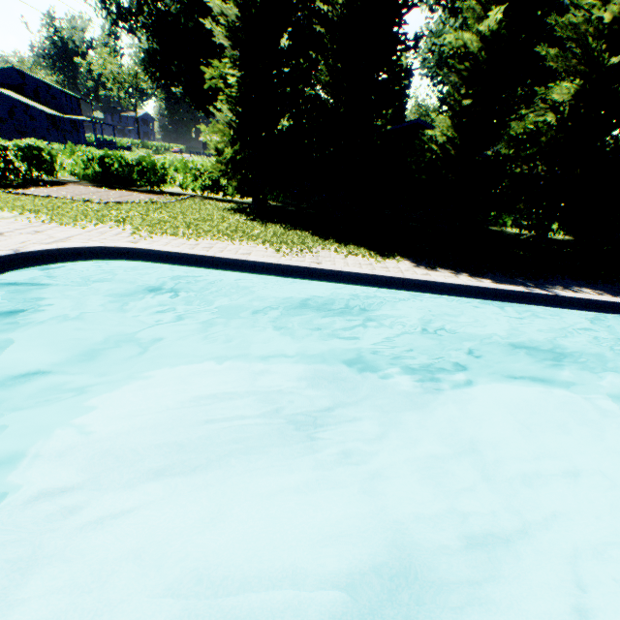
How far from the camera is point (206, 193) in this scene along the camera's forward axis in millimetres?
19250

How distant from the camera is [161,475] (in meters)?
5.51

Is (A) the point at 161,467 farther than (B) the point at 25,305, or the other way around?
(B) the point at 25,305

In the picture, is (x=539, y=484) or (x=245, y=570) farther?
(x=539, y=484)

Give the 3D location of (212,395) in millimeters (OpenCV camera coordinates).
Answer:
(-2325, 2047, 7402)

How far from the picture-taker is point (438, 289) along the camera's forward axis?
8.27 meters

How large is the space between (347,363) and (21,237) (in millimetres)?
8955

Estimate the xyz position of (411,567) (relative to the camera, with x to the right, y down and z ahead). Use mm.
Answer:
(1452, 3688, 4445)

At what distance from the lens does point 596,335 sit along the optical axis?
28.8ft

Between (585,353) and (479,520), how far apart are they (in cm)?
692

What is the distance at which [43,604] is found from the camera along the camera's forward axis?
3869 mm

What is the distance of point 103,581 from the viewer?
162 inches

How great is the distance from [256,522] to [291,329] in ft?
16.1

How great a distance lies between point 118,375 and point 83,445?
2.19m

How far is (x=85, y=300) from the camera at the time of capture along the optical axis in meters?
8.07

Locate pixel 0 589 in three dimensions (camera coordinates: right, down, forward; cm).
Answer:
(-398, 359, 398)

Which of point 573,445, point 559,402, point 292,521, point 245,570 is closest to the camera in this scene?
point 245,570

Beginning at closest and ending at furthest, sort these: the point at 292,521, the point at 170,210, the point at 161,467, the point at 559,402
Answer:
the point at 292,521
the point at 161,467
the point at 559,402
the point at 170,210

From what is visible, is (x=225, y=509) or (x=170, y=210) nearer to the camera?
(x=225, y=509)

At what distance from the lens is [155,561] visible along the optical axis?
4344 millimetres

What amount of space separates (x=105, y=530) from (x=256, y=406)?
10.8ft

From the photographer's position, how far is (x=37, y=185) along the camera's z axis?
49.0ft

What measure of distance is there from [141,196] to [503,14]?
1740 cm
